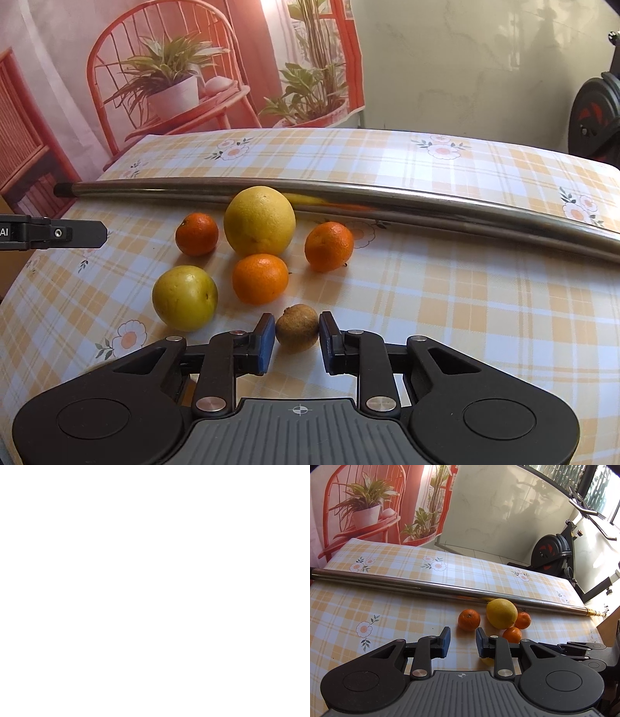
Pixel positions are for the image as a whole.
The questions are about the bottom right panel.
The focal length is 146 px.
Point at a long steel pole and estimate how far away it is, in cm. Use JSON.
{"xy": [445, 589], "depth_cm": 27.6}
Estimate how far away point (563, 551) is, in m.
0.940
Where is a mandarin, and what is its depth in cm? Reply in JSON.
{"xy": [469, 619], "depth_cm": 24.0}
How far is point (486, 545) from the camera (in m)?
1.392
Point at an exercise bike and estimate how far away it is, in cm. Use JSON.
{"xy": [552, 556], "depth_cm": 103.1}
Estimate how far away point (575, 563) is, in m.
1.029
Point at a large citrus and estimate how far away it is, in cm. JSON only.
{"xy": [502, 613], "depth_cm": 24.6}
